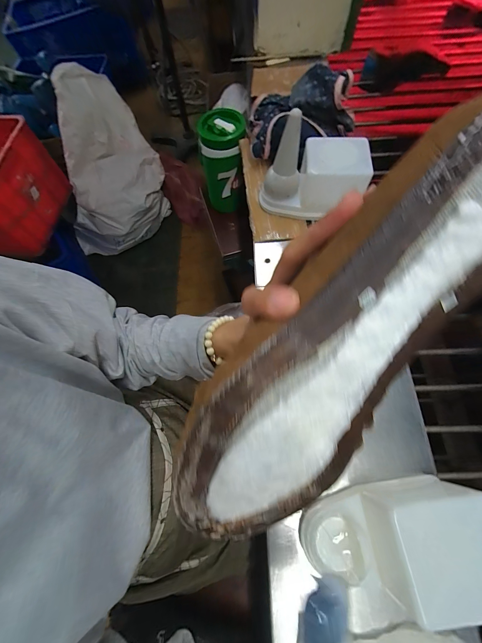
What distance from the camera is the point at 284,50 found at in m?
0.783

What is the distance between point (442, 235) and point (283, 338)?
7.8 cm

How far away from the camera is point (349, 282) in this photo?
4.59 inches

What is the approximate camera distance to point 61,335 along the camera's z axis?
0.241 metres

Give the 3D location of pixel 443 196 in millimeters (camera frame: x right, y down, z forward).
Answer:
(82, -50, 109)

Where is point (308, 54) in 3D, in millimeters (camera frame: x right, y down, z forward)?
(196, -779, 786)

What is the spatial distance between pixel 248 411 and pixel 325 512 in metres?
0.313

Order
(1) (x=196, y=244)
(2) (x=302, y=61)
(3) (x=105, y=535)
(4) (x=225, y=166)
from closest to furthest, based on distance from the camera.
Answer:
(3) (x=105, y=535) < (4) (x=225, y=166) < (2) (x=302, y=61) < (1) (x=196, y=244)

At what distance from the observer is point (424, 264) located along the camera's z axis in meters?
0.114

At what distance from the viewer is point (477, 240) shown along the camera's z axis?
11.3 centimetres

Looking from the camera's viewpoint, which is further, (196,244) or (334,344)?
(196,244)

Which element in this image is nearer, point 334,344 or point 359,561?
point 334,344

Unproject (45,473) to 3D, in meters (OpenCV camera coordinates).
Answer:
(-0.159, 0.124, 0.220)

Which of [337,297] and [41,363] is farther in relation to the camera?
[41,363]

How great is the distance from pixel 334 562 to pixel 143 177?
1496mm

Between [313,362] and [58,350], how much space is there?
0.220 meters

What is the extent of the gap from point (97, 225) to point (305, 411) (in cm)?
151.7

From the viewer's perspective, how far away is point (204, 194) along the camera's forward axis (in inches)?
32.78

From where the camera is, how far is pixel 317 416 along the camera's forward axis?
0.134 m

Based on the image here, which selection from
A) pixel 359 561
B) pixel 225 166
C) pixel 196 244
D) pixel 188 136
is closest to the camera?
pixel 359 561

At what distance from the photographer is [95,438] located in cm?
25.5

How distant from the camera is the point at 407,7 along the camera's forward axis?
92.7 cm

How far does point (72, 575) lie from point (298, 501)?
217 millimetres
